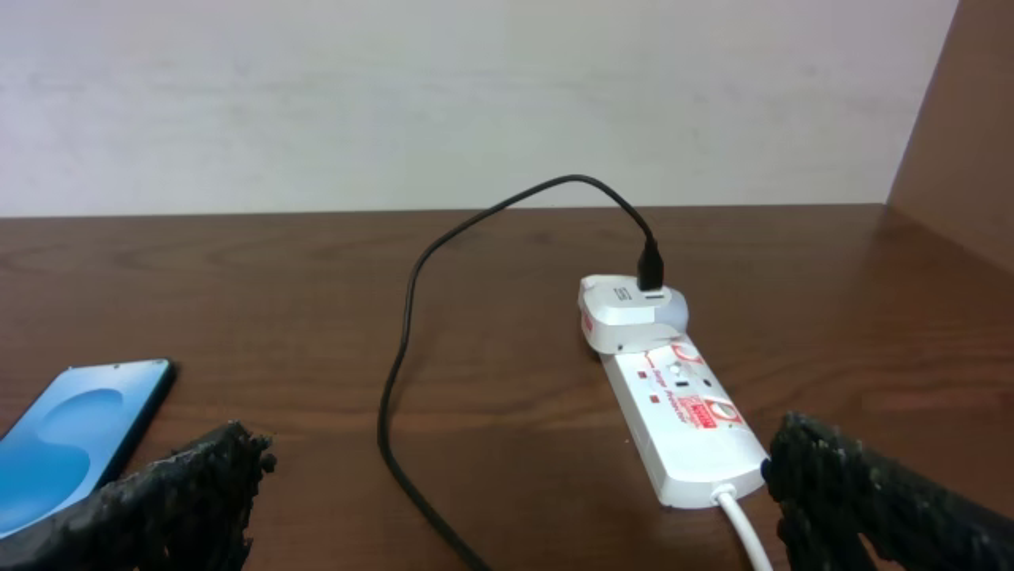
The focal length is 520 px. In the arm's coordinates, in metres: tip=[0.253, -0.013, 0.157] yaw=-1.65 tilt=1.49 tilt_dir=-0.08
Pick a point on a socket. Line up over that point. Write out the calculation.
Socket: pixel (674, 403)
Where the gripper would land: below the picture
Gap right in the picture ≈ 0.103 m
Gap up in the picture ≈ 0.171 m
Picture right, in the arm's axes = (cos(yaw), sin(yaw)) = (cos(-1.65), sin(-1.65)) = (-0.079, -0.997)
Picture up, in the arm's axes = (-sin(yaw), cos(yaw)) = (0.997, -0.079)
Move = gap right · picture right + gap up · picture up = 0.103 · (-0.079, -0.997) + 0.171 · (0.997, -0.079) = (0.162, -0.116) m
New position = tip + move = (0.253, -0.013) + (0.162, -0.116) = (0.415, -0.129) m
Length of the move = √(0.162² + (-0.116)²) = 0.199 m
Lined up before the move (within 0.02 m)? 0.199 ≥ 0.02, so no
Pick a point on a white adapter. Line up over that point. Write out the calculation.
White adapter: pixel (625, 310)
Where the gripper would land: below the picture
Gap right in the picture ≈ 0.080 m
Gap up in the picture ≈ 0.226 m
Picture right, in the arm's axes = (cos(yaw), sin(yaw)) = (cos(-1.65), sin(-1.65)) = (-0.079, -0.997)
Picture up, in the arm's axes = (-sin(yaw), cos(yaw)) = (0.997, -0.079)
Move = gap right · picture right + gap up · picture up = 0.080 · (-0.079, -0.997) + 0.226 · (0.997, -0.079) = (0.219, -0.098) m
New position = tip + move = (0.253, -0.013) + (0.219, -0.098) = (0.472, -0.111) m
Length of the move = √(0.219² + (-0.098)²) = 0.240 m
Lined up before the move (within 0.02 m)? 0.240 ≥ 0.02, so no
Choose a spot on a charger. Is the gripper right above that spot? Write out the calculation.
Charger: pixel (409, 318)
Where the gripper would land: below the picture
Gap right in the picture ≈ -0.076 m
Gap up in the picture ≈ 0.283 m
Picture right, in the arm's axes = (cos(yaw), sin(yaw)) = (cos(-1.65), sin(-1.65)) = (-0.079, -0.997)
Picture up, in the arm's axes = (-sin(yaw), cos(yaw)) = (0.997, -0.079)
Move = gap right · picture right + gap up · picture up = -0.076 · (-0.079, -0.997) + 0.283 · (0.997, -0.079) = (0.288, 0.053) m
New position = tip + move = (0.253, -0.013) + (0.288, 0.053) = (0.541, 0.040) m
Length of the move = √(0.288² + 0.053²) = 0.293 m
Lined up (within 0.02 m)? 0.293 ≥ 0.02, so no
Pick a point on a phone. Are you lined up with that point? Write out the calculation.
Phone: pixel (72, 436)
Where the gripper would land: below the picture
Gap right in the picture ≈ -0.253 m
Gap up in the picture ≈ 0.150 m
Picture right, in the arm's axes = (cos(yaw), sin(yaw)) = (cos(-1.65), sin(-1.65)) = (-0.079, -0.997)
Picture up, in the arm's axes = (-sin(yaw), cos(yaw)) = (0.997, -0.079)
Move = gap right · picture right + gap up · picture up = -0.253 · (-0.079, -0.997) + 0.150 · (0.997, -0.079) = (0.170, 0.240) m
New position = tip + move = (0.253, -0.013) + (0.170, 0.240) = (0.423, 0.227) m
Length of the move = √(0.170² + 0.240²) = 0.294 m
Lined up (within 0.02 m)? 0.294 ≥ 0.02, so no
